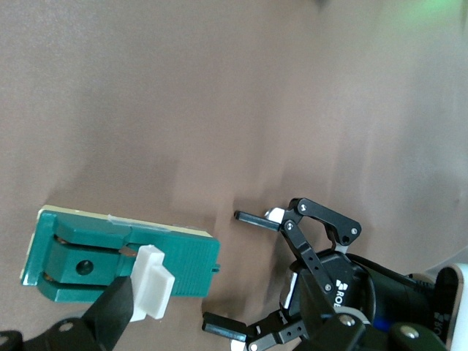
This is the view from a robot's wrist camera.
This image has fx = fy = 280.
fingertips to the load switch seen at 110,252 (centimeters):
left: 6.2 / up: 1.6 / forward: 0.2
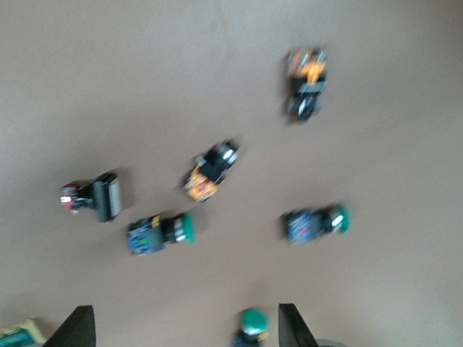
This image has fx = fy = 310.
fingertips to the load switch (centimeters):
left: 23.3 / down: 15.1 / forward: 22.0
